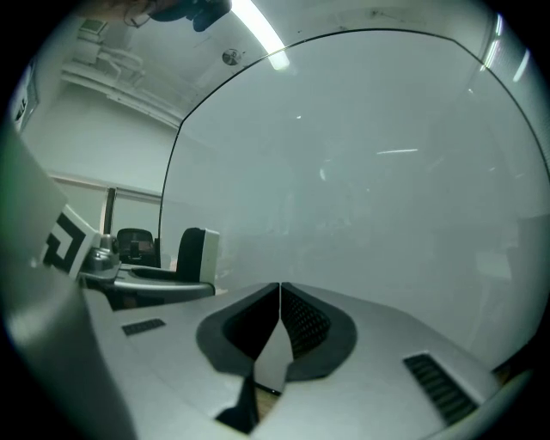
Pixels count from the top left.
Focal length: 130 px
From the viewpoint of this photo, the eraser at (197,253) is 125 mm away.
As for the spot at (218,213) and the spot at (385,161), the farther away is the spot at (218,213).
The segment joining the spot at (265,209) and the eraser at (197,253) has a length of 105 mm.
